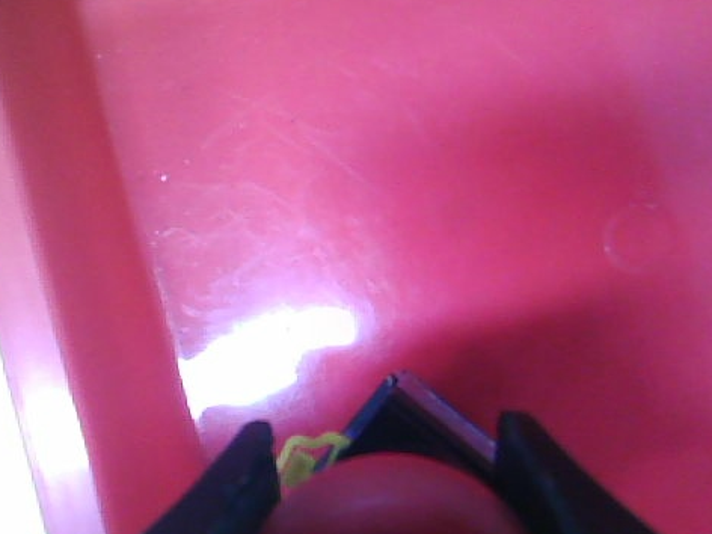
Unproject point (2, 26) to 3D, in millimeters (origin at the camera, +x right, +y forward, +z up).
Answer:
(-79, 171, 54)

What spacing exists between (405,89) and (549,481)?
4.65 inches

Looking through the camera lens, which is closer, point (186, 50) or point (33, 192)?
point (33, 192)

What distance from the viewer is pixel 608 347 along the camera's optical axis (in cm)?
17.8

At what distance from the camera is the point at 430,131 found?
0.603ft

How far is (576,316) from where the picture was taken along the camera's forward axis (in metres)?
0.179

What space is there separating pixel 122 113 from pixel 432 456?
4.46 inches

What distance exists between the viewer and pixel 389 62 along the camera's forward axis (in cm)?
18.3

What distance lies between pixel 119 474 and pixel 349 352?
5.8 cm

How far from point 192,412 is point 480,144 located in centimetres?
9.7

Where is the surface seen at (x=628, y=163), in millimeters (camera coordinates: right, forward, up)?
(67, 179, 25)

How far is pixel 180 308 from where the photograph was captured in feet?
0.607

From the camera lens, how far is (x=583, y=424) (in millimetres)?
178

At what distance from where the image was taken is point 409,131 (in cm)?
18.4

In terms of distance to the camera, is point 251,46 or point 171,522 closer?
point 171,522

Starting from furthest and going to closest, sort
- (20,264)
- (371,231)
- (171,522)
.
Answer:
(371,231)
(20,264)
(171,522)

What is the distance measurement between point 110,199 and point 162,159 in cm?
1.6

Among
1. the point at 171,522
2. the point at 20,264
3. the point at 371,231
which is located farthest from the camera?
the point at 371,231

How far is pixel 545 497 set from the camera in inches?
3.43

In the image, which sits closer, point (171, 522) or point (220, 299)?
point (171, 522)

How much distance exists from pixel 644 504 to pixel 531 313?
0.053 meters

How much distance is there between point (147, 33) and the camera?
0.621 feet

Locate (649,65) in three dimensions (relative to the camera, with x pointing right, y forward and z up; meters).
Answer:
(0.072, 0.179, 0.049)
